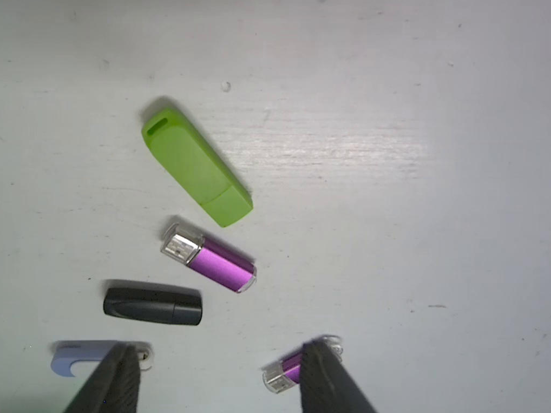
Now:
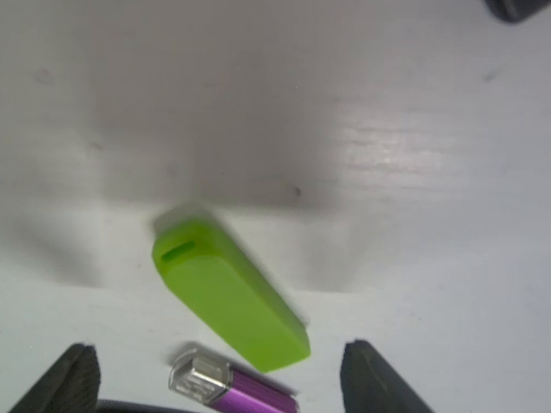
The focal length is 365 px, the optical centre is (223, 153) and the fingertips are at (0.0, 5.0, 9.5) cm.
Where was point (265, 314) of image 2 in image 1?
[220, 177]
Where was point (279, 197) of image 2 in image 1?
[217, 91]
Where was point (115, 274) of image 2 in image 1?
[119, 158]
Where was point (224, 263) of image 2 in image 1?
[188, 135]
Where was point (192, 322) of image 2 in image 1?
[173, 194]
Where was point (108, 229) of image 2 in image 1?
[113, 122]
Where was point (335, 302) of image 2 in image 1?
[265, 168]
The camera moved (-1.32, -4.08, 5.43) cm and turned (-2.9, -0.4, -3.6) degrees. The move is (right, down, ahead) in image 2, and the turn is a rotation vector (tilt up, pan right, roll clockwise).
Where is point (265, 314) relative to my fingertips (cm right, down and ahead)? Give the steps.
Match in image 1: (220, 177)
Lens distortion: small
With the camera's turn undone = (220, 177) rotated by (2.9, 0.4, 3.6) degrees = (222, 158)
Parallax in y = 158 - 314 = -156 px
Pixels from centre = 158 - 153 = 5 px
Depth = (focal length · move down - pixels from centre · move ahead) / parallax = (365 · (-4.08) - 5 · 5.43) / (-156) = (-1489.2 - 27.15) / (-156) = -1516.35 / (-156) = 9.7 cm
Right of the camera ≈ 1.1 cm
Down from the camera ≈ 4.0 cm
Offset = (right, down, depth) - fingertips = (1.1, 4.0, 9.7) - (0.0, 5.0, 9.5) = (1.1, -1.0, 0.2) cm
If I closed now, would that point be between the fingertips? maybe
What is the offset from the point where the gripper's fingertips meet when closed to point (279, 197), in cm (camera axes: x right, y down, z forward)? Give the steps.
Match in image 1: (217, 91)
Lens distortion: small
With the camera's turn undone = (217, 91) rotated by (2.9, 0.4, 3.6) degrees = (224, 72)
Parallax in y = 72 - 197 = -125 px
Pixels from centre = 72 - 153 = -81 px
Depth = (focal length · move down - pixels from centre · move ahead) / parallax = (365 · (-4.08) - (-81) · 5.43) / (-125) = (-1489.2 - (-439.83)) / (-125) = -1049.37 / (-125) = 8.4 cm
Right of the camera = (x - centre x) · depth / focal length = (279 - 223) · 8.4 / 365 = 1.3 cm
Down from the camera = (y - centre y) · depth / focal length = (197 - 153) · 8.4 / 365 = 1.0 cm
Offset = (right, down, depth) - fingertips = (1.3, 1.0, 8.4) - (0.0, 5.0, 9.5) = (1.3, -4.0, -1.1) cm
If I closed now, would that point be between the fingertips? no
